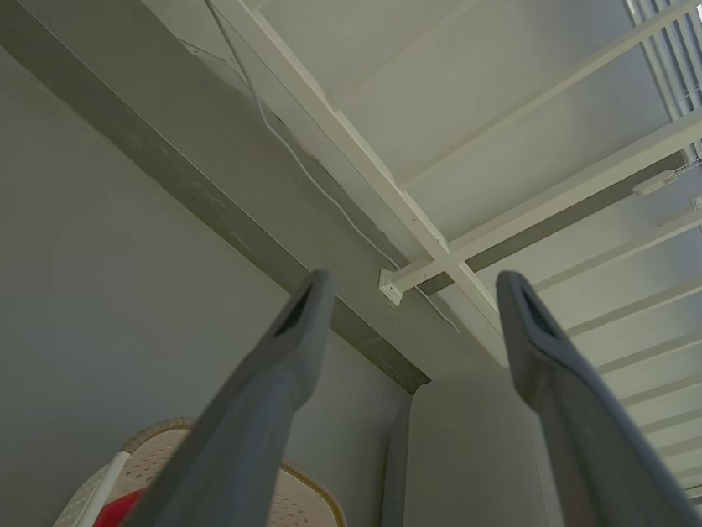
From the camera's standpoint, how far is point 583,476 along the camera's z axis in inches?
2.11

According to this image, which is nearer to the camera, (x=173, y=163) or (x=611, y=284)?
(x=173, y=163)

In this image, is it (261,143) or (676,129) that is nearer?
(676,129)

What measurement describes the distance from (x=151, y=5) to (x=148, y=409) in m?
0.682

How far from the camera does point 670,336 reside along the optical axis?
110.2cm

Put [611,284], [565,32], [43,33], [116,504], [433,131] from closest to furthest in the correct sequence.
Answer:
1. [116,504]
2. [43,33]
3. [565,32]
4. [433,131]
5. [611,284]

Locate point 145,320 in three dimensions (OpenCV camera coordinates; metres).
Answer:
(-0.268, 0.074, 0.566)

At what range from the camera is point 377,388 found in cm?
87.2

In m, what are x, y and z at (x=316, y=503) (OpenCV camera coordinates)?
(-0.040, 0.282, 0.483)

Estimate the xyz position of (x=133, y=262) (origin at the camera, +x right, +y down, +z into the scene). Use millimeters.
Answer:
(-296, -2, 591)

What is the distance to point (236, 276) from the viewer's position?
717 mm

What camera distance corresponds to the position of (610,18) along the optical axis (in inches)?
29.02

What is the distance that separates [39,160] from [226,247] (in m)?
0.277

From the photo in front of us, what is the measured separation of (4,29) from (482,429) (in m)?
0.867

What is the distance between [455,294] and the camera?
117.1 centimetres

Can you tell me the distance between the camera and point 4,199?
1.645 feet

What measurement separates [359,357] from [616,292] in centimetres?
79.5

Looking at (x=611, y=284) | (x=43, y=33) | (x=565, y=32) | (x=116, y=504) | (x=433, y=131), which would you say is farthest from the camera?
(x=611, y=284)

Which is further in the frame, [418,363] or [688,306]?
[688,306]

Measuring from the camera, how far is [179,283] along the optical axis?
0.630m

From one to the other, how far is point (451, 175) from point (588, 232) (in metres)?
0.402

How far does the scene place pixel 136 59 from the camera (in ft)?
2.157

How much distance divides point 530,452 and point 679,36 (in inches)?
29.35
